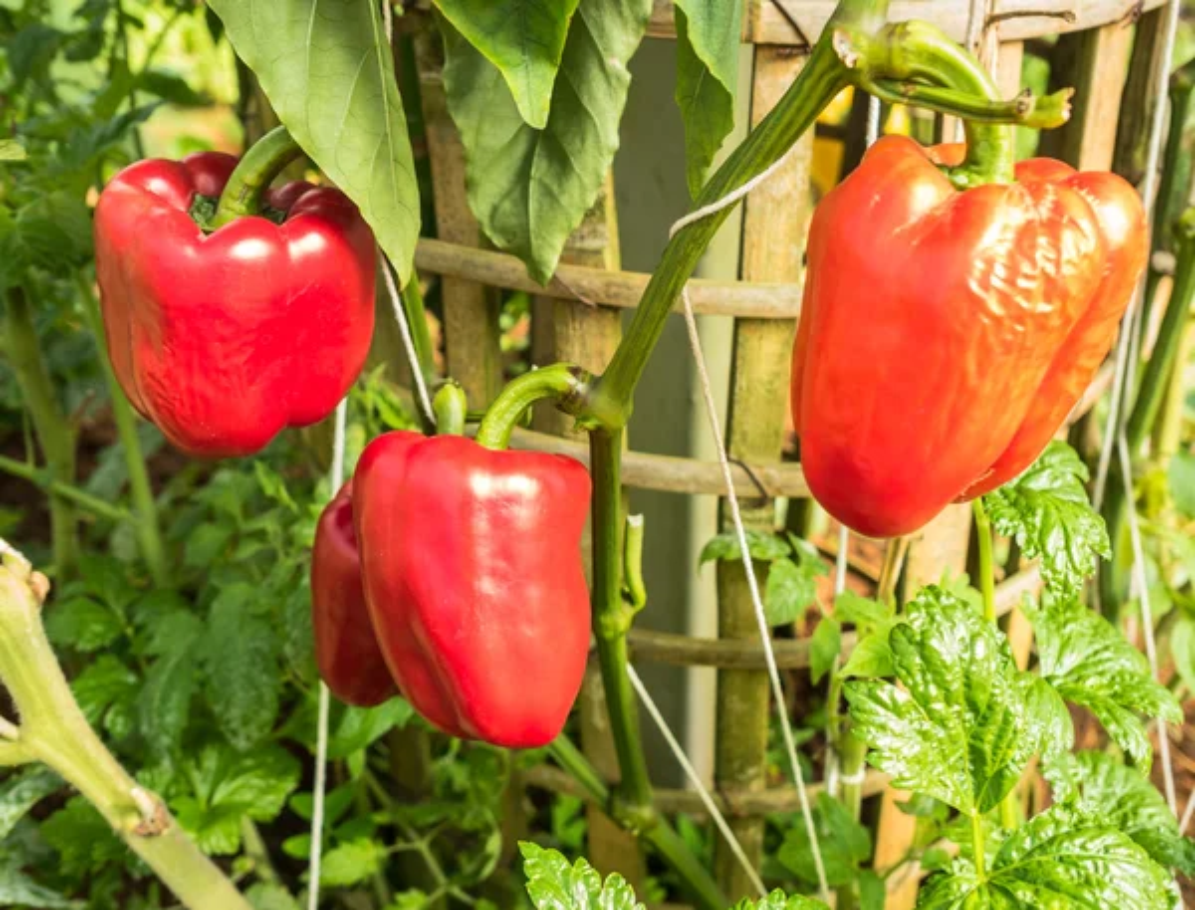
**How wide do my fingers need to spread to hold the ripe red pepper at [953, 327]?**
4.2 inches

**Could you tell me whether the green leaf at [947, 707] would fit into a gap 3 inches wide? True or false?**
true

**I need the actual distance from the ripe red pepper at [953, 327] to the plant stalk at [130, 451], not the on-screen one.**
20.2 inches

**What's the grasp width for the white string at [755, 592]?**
0.1 inches

